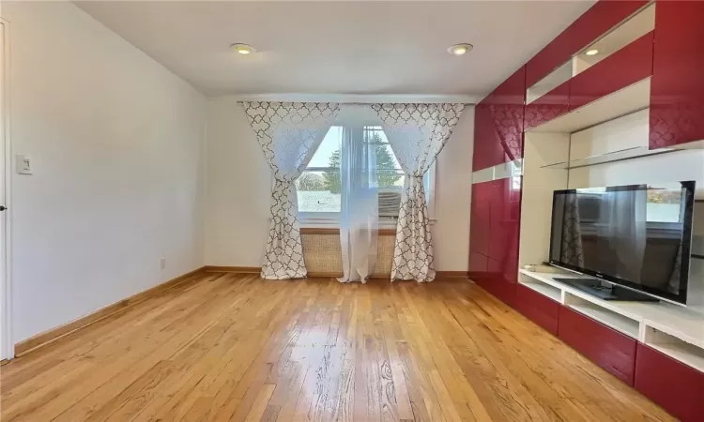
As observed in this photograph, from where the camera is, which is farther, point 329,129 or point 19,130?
point 329,129

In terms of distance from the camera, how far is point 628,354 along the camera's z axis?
1.83 m

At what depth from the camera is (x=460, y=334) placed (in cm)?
253

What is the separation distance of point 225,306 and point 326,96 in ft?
8.60

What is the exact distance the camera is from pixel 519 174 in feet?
10.3

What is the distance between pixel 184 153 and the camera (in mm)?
4000

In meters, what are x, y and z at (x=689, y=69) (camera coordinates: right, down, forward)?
(1.48, -0.62, 1.55)

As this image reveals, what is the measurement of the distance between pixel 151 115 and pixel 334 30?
1947mm

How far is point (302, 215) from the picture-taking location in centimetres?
450

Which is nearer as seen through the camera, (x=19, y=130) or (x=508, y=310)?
(x=19, y=130)

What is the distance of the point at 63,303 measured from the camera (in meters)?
2.34

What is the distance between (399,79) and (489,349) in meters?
2.67

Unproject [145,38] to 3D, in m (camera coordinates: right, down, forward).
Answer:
(-1.65, -1.38, 2.83)

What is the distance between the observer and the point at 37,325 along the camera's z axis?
2152 millimetres

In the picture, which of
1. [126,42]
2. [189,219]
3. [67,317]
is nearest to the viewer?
[67,317]

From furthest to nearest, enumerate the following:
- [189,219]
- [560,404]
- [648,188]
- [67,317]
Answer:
1. [189,219]
2. [67,317]
3. [648,188]
4. [560,404]

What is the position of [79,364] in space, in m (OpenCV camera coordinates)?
(-1.51, 0.85, 1.96)

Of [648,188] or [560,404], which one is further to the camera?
[648,188]

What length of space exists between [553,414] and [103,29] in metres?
3.72

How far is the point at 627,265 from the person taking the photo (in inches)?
82.0

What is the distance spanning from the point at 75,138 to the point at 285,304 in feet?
6.67

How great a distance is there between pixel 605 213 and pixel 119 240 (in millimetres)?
3592

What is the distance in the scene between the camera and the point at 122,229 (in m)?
2.93
